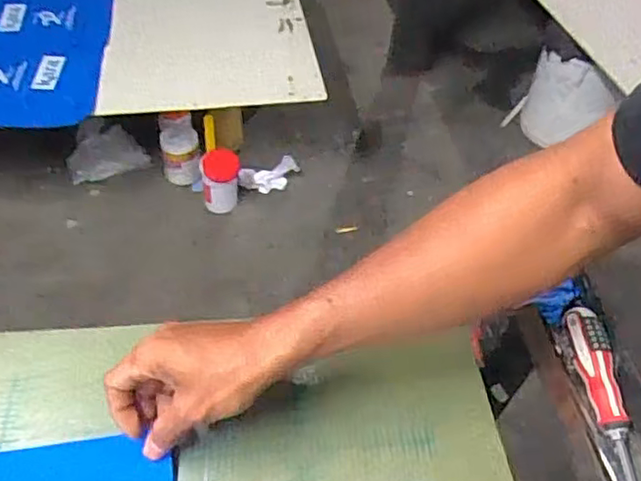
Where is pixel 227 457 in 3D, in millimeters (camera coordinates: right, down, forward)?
(-69, 161, 444)

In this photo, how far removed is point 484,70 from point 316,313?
2075 millimetres

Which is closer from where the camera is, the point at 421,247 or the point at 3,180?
the point at 421,247

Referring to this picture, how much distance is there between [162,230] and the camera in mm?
1579

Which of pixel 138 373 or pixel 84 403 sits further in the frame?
pixel 84 403

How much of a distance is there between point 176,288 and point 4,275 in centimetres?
40.4

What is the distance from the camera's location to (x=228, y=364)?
39.4 centimetres

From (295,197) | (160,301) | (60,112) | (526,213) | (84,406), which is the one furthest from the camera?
(295,197)

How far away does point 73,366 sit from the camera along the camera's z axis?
0.476m

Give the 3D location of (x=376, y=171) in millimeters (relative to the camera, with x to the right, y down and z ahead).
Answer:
(168, -207, 1812)

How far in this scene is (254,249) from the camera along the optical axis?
154.4 cm

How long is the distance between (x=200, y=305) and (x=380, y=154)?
68.8cm

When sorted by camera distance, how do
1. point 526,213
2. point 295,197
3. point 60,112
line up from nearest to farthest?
1. point 526,213
2. point 60,112
3. point 295,197

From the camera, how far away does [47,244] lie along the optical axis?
4.815 ft

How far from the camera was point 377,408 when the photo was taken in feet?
1.562

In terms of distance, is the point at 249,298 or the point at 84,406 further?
the point at 249,298

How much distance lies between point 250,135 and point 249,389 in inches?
47.54

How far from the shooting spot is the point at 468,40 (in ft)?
7.531

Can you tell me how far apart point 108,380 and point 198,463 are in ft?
0.297

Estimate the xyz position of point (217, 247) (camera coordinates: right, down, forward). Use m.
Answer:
(-0.261, 0.019, 1.521)

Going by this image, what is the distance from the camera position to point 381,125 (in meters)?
1.741

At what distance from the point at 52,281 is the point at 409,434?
1.222 meters

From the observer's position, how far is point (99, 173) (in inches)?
60.11
